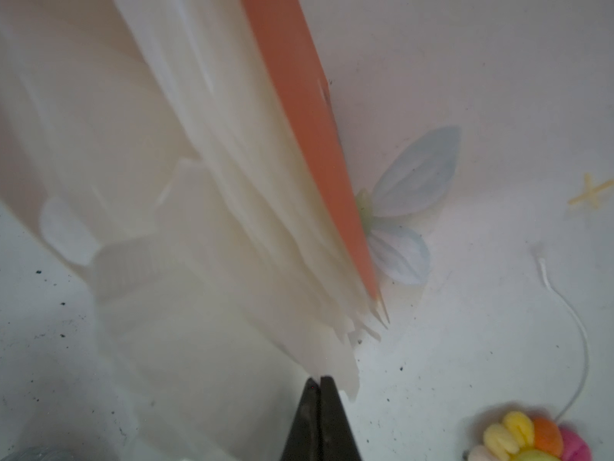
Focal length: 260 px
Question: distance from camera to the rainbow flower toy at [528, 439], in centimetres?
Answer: Somewhere near 13.6 centimetres.

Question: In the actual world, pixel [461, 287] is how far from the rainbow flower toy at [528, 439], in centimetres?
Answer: Around 8.8 centimetres, point to point.

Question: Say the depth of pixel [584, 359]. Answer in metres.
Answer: Around 0.139 metres.

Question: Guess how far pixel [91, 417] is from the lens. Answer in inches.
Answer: Close to 7.7 inches.

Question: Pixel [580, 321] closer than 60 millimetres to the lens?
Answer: no

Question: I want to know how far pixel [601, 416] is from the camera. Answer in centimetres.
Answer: I'd estimate 13.9 centimetres.

